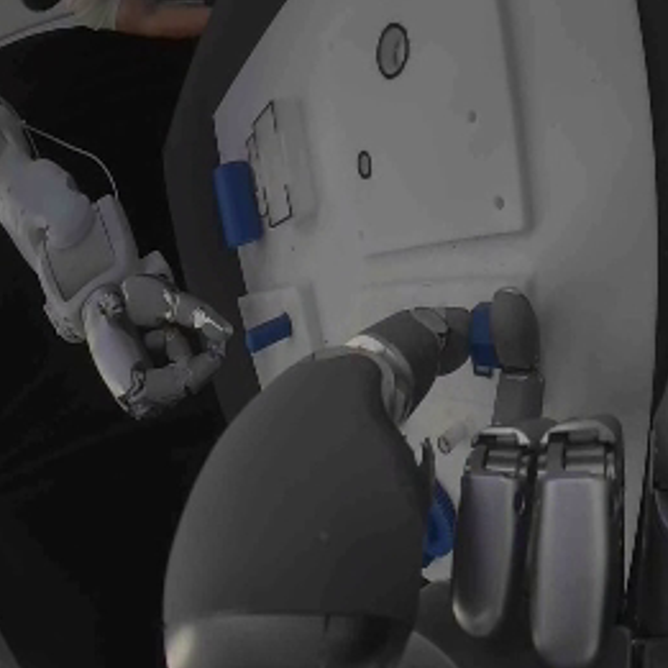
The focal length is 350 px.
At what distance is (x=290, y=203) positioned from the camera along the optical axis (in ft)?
0.792

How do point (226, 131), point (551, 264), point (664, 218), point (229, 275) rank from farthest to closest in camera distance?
point (229, 275), point (226, 131), point (551, 264), point (664, 218)

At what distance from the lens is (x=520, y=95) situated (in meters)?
0.114

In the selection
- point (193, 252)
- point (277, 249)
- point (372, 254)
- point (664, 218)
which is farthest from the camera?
point (193, 252)

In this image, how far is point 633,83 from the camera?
0.079m

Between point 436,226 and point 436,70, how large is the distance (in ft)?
0.190

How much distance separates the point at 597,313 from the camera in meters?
0.108

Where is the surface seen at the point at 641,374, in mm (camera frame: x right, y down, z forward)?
(115, 10, 97)

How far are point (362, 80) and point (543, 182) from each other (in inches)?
4.28

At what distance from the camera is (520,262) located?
133 millimetres

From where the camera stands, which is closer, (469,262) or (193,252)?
(469,262)

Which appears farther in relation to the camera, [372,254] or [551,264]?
[372,254]

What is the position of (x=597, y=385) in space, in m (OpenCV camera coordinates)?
(0.106, 0.015, 0.114)

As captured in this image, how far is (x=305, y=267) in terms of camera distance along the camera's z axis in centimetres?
28.4

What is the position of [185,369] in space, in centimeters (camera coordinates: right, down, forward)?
(-13.7, 2.3, 31.5)

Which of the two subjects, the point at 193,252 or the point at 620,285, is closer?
the point at 620,285

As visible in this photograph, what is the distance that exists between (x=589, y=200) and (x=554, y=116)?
0.030 m

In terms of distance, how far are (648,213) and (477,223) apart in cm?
7.0

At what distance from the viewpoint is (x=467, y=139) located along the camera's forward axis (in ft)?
0.435

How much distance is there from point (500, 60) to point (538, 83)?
0.017 metres

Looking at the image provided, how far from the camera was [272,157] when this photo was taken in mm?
253

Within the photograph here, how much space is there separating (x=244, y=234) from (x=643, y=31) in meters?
0.312

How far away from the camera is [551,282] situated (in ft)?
0.402
